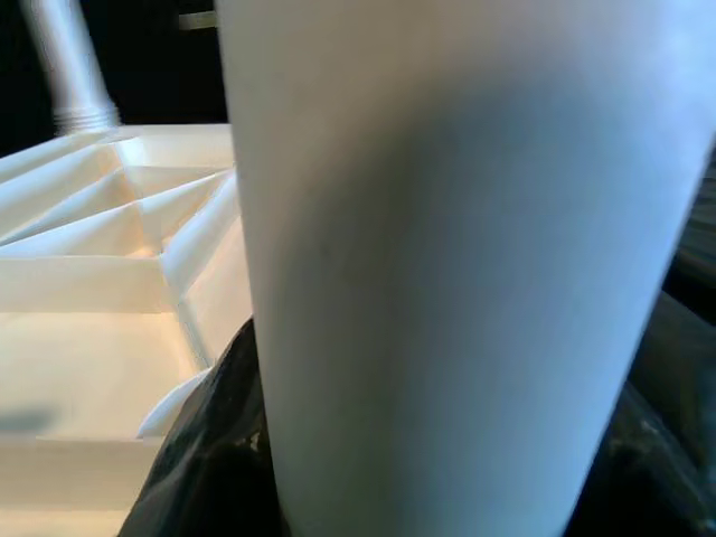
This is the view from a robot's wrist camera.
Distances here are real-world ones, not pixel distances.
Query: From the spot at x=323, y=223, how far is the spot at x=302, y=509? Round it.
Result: roughly 4 cm
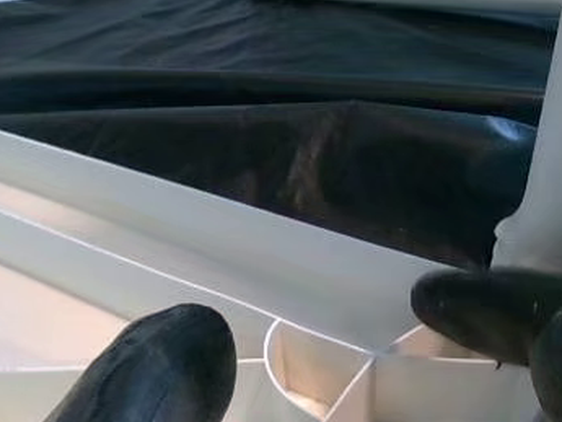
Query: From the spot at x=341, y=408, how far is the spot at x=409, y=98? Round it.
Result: roughly 27 cm
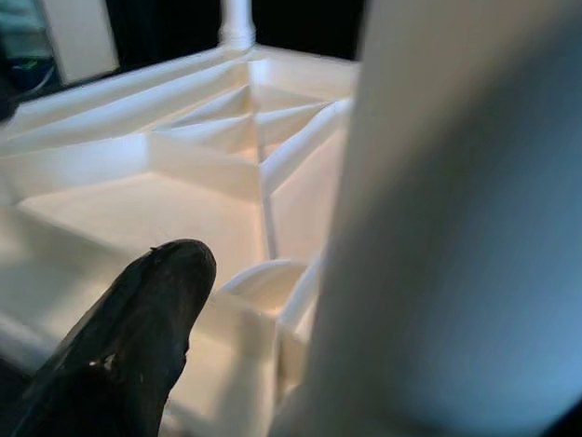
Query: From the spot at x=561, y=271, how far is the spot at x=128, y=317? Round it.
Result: roughly 7 cm
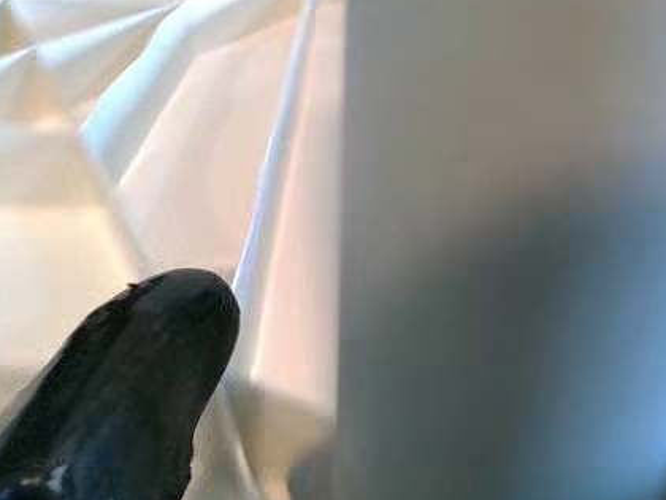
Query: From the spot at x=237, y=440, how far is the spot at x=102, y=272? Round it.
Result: roughly 5 cm
